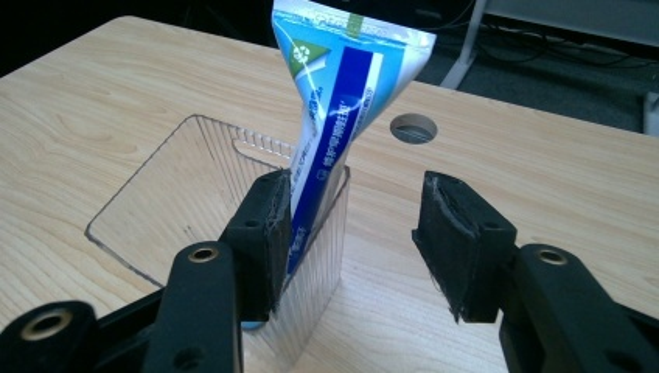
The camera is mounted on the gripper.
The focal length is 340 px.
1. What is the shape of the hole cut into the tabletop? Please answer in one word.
Round
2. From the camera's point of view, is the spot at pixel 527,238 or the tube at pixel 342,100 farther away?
The more distant is the spot at pixel 527,238.
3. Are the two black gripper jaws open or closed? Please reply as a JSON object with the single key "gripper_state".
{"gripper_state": "open"}
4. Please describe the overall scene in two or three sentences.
A transparent ribbed plastic container stands on a light wood-grain table, with a blue and white tube standing in it. Two black gripper jaws extend into view from the bottom of the image. Beyond the table, a dark floor with some cables and grey furniture legs is visible.
